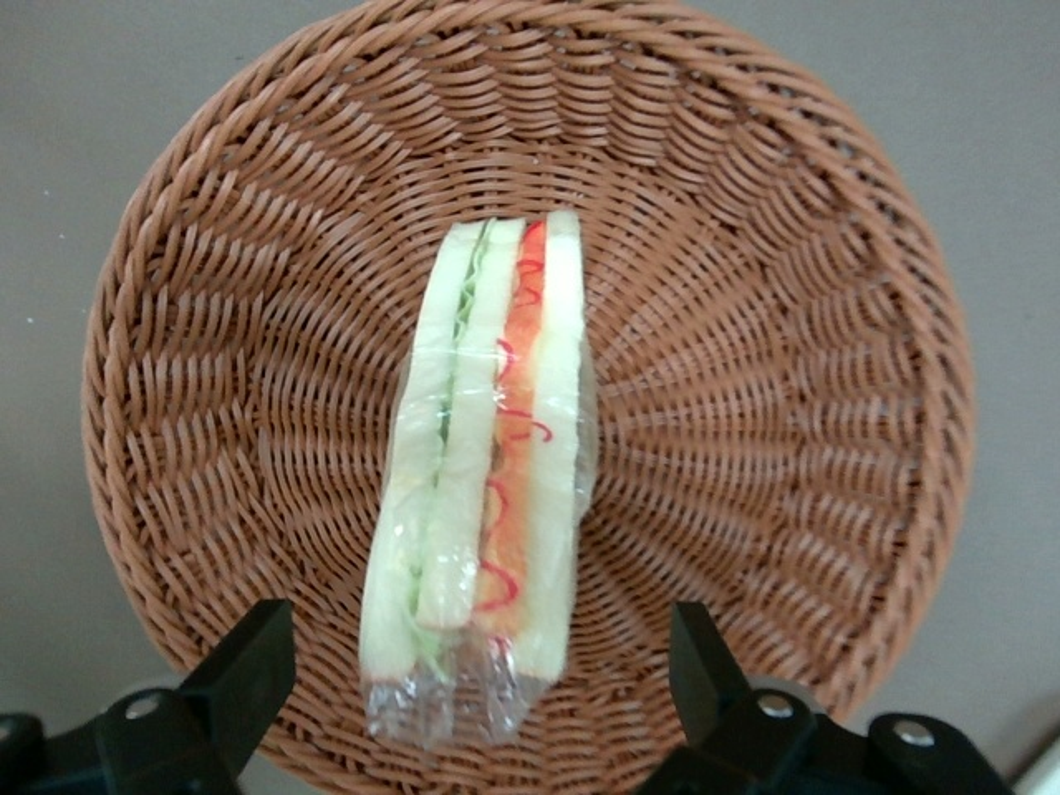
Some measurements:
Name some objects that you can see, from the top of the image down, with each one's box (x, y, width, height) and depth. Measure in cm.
1. brown wicker basket: [84, 0, 888, 793]; 24.4 cm
2. wrapped sandwich: [359, 210, 237, 535]; 14.5 cm

